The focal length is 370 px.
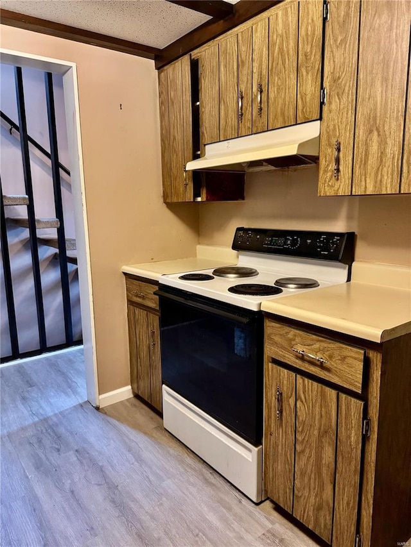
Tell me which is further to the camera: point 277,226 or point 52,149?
point 52,149

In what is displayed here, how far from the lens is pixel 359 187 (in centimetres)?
141

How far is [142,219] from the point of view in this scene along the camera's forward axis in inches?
96.8

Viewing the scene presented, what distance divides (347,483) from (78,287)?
316 cm

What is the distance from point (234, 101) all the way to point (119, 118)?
30.9 inches

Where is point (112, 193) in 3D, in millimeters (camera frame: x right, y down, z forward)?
(-575, -493, 2303)

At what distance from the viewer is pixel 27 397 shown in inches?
101

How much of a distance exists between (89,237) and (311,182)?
1312 millimetres

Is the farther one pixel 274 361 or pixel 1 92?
pixel 1 92

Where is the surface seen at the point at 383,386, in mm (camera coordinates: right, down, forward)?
(539, 342, 1125)

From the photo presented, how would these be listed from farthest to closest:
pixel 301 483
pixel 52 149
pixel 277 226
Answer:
pixel 52 149
pixel 277 226
pixel 301 483

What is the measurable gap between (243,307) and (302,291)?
29 cm

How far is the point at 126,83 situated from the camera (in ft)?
7.45

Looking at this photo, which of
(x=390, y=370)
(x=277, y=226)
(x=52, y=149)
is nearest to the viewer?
(x=390, y=370)

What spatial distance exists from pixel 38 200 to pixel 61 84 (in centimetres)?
106

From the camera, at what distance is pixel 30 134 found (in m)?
3.42

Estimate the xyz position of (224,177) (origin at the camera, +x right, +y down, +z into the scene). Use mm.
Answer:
(116, -585, 2273)

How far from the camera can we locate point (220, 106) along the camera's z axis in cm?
197

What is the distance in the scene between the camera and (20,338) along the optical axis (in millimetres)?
3451

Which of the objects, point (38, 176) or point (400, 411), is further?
point (38, 176)

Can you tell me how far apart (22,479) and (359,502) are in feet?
5.00

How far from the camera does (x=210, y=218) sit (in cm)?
263

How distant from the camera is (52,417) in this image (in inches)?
91.5
